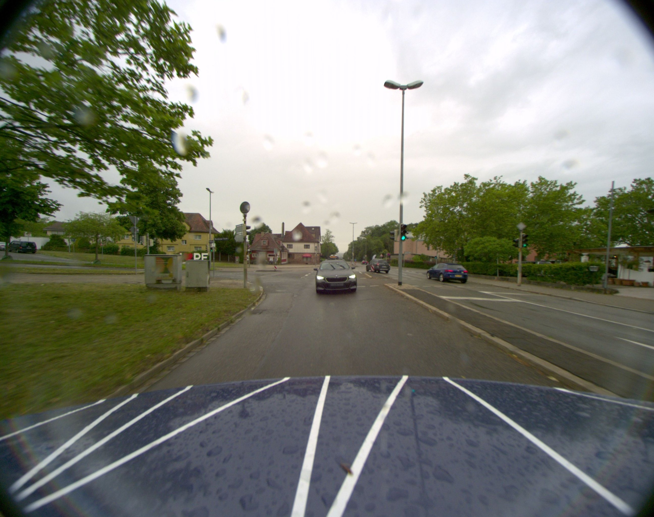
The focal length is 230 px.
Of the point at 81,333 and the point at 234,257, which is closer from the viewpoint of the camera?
the point at 81,333

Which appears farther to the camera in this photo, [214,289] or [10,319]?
[214,289]

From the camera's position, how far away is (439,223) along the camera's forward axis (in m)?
24.8

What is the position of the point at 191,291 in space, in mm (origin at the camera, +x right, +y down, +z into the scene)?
(-5334, 1169, 8935)

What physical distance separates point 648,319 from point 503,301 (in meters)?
3.77

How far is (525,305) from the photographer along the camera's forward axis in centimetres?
898

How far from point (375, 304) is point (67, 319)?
811cm

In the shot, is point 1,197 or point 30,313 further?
point 1,197

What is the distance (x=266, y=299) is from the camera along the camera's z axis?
10061 mm

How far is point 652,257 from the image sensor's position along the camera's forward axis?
53.7ft

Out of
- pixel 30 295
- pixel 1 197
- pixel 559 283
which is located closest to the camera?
pixel 30 295

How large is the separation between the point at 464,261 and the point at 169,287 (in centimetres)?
3014

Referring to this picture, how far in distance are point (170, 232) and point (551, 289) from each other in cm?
4984

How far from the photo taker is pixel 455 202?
83.9 ft

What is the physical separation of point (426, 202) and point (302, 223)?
135ft

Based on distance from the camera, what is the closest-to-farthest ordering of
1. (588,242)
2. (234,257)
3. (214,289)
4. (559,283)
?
(214,289) → (559,283) → (588,242) → (234,257)

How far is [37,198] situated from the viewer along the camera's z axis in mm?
16257

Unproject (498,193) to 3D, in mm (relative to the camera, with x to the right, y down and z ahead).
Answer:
(20169, -7971, 27193)

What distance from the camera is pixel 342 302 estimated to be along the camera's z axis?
28.7 ft

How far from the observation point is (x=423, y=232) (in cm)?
3052

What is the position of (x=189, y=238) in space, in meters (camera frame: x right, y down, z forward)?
(-31.49, -4.99, 52.13)

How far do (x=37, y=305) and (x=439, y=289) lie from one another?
1593cm

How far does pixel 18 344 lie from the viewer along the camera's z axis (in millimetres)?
3844
